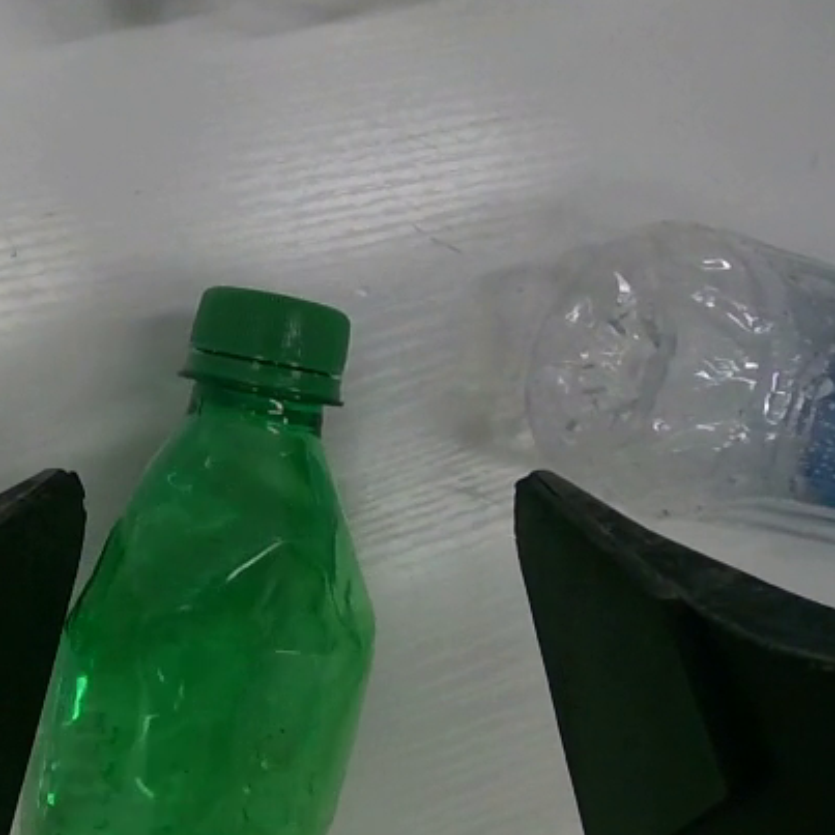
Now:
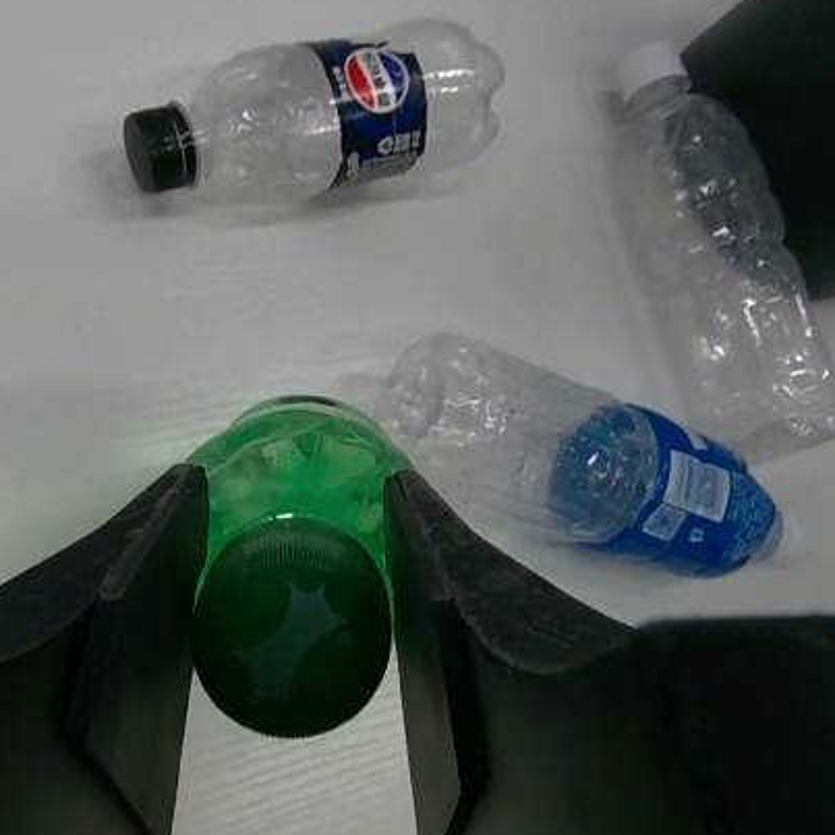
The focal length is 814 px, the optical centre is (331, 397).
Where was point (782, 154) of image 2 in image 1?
out of view
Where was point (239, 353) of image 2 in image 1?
[305, 273]
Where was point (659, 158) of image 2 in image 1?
out of view
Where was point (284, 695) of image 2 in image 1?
moved
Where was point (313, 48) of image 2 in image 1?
out of view
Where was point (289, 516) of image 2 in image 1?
moved
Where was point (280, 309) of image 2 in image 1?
[375, 183]
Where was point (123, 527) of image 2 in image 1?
on the gripper
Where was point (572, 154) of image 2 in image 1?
out of view
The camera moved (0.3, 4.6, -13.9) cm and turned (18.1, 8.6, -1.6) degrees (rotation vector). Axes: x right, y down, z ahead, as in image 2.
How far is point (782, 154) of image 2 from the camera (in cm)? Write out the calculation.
Match in image 1: out of view, so can't triangulate
Estimated depth ~ 39.1 cm
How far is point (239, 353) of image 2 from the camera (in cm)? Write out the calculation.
Match in image 1: (305, 273)
Lens distortion: small
Without the rotation = (305, 273) rotated by (-18.1, -8.6, 1.6) degrees = (180, 530)
Disparity in y = 530 - 353 = 177 px
Pixels from centre = 530 - 397 = 133 px
Depth = (focal length * move down - pixels from centre * move ahead) / disparity = (814 * 4.6 - 133 * (-13.9)) / 177 = (3744.4 - (-1848.7)) / 177 = 5593.1 / 177 = 31.6 cm
